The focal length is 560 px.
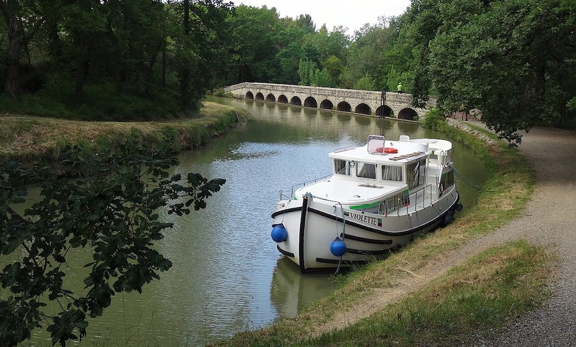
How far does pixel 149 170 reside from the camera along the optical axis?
19.1 ft

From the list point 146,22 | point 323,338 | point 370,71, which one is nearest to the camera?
point 323,338

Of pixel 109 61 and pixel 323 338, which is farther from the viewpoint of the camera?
pixel 109 61

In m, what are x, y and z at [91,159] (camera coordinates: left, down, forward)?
(2.05, -0.15, 5.82)

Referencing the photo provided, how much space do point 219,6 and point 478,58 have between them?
23609 mm

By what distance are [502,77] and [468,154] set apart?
14059mm

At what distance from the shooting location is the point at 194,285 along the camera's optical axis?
1278 cm

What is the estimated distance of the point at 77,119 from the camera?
27.0 metres

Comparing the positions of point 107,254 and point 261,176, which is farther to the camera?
point 261,176

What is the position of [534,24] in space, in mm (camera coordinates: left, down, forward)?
(-7764, -4672, 17516)

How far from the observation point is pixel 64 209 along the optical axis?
5.49 metres

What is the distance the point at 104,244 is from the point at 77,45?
26597 millimetres

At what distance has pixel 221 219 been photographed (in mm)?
17672

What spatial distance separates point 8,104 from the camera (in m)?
25.2

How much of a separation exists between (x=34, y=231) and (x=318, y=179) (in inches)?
483

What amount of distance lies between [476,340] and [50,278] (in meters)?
5.07

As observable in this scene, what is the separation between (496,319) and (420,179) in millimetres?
9453

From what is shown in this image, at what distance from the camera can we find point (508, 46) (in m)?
17.8

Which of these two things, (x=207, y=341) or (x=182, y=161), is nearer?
(x=207, y=341)

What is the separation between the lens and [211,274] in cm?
1350

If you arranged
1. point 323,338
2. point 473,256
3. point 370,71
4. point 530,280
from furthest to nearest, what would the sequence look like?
1. point 370,71
2. point 473,256
3. point 530,280
4. point 323,338

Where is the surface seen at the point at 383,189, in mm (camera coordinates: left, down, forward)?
(-2615, 437, 15211)

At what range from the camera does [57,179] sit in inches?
227
